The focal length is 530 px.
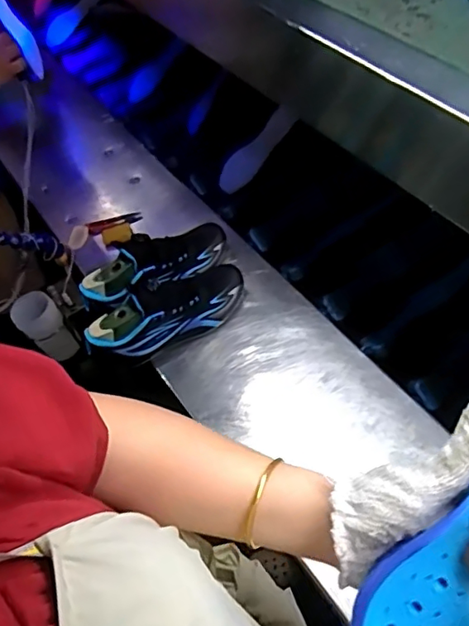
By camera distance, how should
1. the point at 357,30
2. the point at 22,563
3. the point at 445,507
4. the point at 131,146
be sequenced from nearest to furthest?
the point at 22,563 → the point at 445,507 → the point at 357,30 → the point at 131,146

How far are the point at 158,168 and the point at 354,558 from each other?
85.8 centimetres

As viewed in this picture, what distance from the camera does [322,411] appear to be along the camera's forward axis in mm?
702

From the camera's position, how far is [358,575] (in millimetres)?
329

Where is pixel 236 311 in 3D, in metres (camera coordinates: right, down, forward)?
(0.004, -0.003, 0.801)

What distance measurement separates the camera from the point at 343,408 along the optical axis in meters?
0.699

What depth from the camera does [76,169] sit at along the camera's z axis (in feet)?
3.417

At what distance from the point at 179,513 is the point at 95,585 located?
13.9 cm

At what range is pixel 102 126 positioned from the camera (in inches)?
44.07

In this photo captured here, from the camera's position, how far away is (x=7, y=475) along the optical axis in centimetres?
25.4

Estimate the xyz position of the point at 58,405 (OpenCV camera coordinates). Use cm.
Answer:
(-10.2, 5.3, 31.2)

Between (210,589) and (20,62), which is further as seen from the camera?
(20,62)

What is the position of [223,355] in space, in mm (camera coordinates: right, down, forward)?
(-15, 61, 774)

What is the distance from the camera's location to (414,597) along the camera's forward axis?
30.2 cm

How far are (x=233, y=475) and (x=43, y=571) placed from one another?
156 millimetres

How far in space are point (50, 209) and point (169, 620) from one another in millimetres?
917

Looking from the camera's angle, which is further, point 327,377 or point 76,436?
point 327,377

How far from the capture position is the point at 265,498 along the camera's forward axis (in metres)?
0.350

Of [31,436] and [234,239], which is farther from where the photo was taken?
[234,239]

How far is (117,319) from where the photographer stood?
72.9cm

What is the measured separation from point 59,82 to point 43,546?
3.937 ft

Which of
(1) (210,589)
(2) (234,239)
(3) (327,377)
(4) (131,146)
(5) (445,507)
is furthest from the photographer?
(4) (131,146)

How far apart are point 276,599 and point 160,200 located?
70.3 cm
